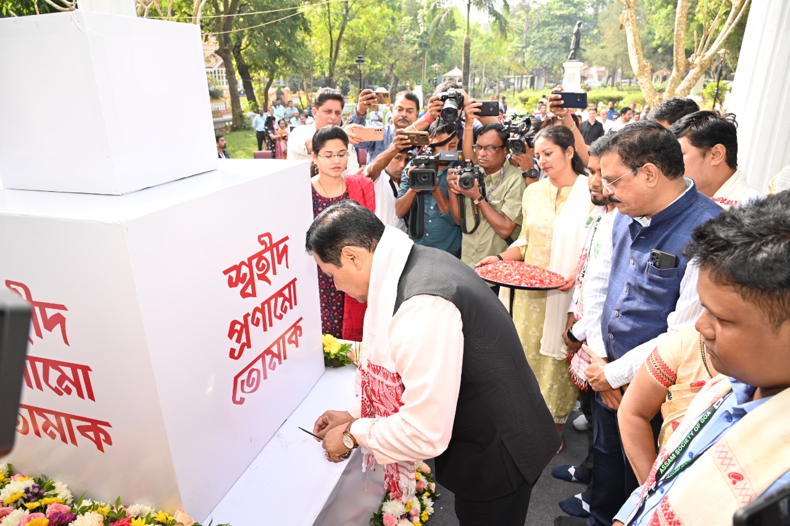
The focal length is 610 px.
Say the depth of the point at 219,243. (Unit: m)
about 1.62m
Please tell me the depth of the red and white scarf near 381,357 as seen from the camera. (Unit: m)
about 1.63m
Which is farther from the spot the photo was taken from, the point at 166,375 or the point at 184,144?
the point at 184,144
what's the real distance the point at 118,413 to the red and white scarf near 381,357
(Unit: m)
about 0.67m
